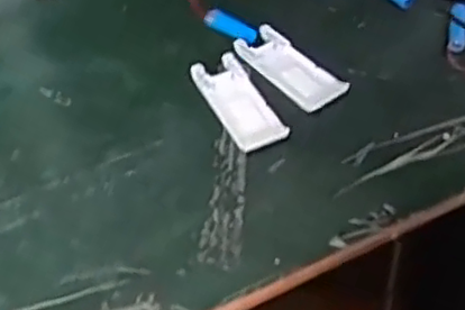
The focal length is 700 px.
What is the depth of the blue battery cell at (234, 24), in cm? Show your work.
Endpoints: (206, 14), (257, 39)
Physical size ≈ 5.1 cm
Apparent size = sqrt((257 - 206)^2 + (39 - 14)^2) = 57 px
Distance = focal length * physical size / apparent size = 700 * 5.1 / 57 = 62.6 cm
